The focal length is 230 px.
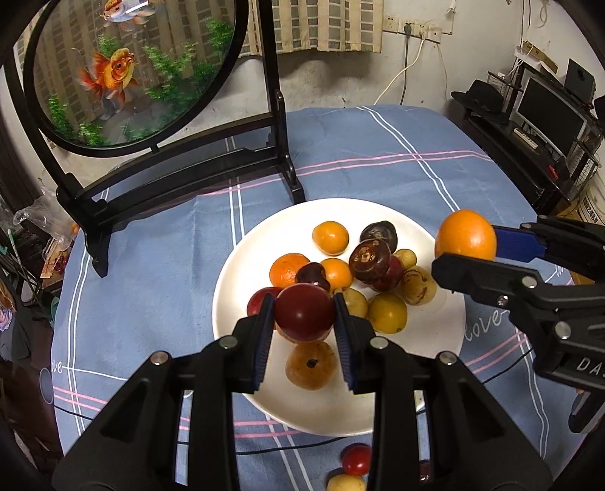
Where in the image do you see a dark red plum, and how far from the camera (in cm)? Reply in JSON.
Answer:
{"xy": [304, 312], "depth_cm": 10.3}

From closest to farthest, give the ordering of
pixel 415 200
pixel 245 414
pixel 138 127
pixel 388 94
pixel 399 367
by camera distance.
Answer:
pixel 399 367 < pixel 245 414 < pixel 138 127 < pixel 415 200 < pixel 388 94

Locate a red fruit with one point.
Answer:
(356, 458)

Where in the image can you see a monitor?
(548, 113)

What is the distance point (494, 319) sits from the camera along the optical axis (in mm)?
197

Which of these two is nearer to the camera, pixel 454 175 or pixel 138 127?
pixel 138 127

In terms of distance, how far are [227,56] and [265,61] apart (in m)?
0.045

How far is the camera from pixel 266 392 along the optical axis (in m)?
0.168

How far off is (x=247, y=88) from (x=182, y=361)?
0.958m

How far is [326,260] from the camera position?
0.227 meters

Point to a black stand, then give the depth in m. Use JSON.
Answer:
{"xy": [181, 177], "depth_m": 0.296}

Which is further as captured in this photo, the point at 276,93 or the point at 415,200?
the point at 415,200

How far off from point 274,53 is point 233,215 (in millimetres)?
221

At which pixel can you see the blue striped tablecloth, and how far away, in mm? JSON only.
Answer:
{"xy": [359, 150], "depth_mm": 362}

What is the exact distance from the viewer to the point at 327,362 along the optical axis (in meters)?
0.173

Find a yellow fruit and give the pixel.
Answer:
[346, 483]

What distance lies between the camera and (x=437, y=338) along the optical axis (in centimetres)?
19.0

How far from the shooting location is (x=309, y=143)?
1.259 feet

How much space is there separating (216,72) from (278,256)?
0.751 feet

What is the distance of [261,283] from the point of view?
24.4 centimetres

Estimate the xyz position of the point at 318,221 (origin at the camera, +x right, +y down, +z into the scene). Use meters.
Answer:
(0.019, -0.021, 0.275)

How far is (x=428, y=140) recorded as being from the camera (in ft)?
1.234

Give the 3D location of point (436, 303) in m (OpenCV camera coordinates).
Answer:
(0.145, 0.069, 0.213)
